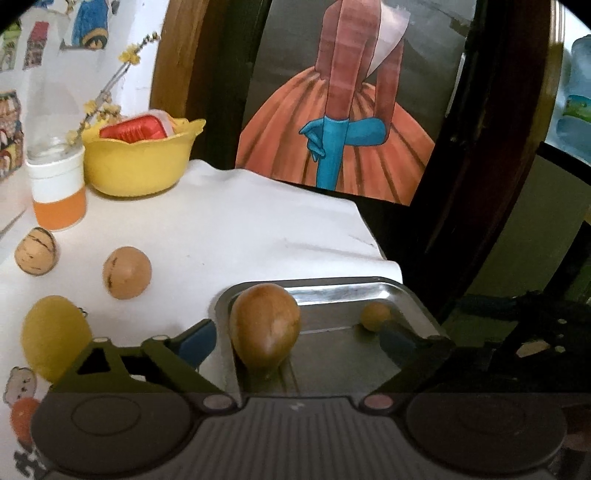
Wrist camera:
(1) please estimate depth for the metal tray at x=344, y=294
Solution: 272 mm.
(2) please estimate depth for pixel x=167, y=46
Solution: 350 mm.
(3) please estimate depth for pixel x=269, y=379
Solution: 182 mm.
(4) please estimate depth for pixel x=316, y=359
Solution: 206 mm.
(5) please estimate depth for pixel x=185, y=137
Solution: 322 mm.
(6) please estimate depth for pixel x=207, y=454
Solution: 40 mm.
